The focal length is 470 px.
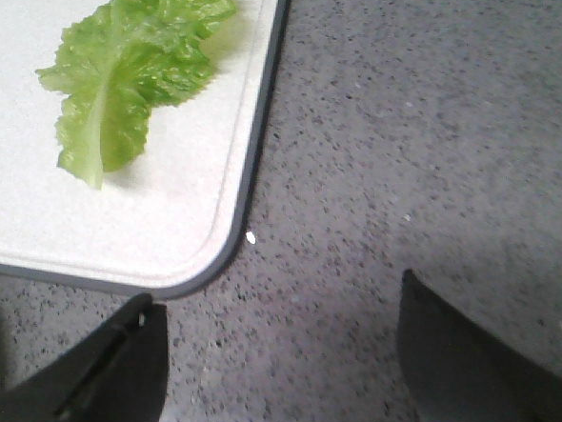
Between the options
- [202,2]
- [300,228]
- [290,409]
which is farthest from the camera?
[202,2]

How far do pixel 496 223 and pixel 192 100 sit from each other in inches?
7.27

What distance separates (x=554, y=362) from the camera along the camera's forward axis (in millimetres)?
215

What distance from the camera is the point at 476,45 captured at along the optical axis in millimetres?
280

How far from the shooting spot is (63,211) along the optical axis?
0.889 ft

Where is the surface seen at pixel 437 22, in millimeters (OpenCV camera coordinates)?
(97, -116, 290)

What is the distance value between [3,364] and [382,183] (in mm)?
224

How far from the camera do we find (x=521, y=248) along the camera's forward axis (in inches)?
9.24

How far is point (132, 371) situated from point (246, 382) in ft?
0.480

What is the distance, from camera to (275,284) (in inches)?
9.64

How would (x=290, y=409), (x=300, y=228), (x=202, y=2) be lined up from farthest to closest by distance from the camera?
(x=202, y=2), (x=300, y=228), (x=290, y=409)

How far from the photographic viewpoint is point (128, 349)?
0.091m

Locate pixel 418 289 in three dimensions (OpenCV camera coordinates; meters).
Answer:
(0.032, 0.018, 0.111)

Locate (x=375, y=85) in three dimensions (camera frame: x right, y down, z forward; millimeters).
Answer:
(57, -75, 280)

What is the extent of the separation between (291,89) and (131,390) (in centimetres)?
22.6

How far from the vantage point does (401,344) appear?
11.5 cm

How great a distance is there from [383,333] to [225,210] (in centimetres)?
10.3

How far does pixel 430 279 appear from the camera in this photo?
235 mm

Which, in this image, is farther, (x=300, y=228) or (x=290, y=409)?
(x=300, y=228)

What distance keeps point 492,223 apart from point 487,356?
0.176m

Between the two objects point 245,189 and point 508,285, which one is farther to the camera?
point 245,189

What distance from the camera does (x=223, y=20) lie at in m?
0.279

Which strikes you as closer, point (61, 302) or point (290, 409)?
point (290, 409)
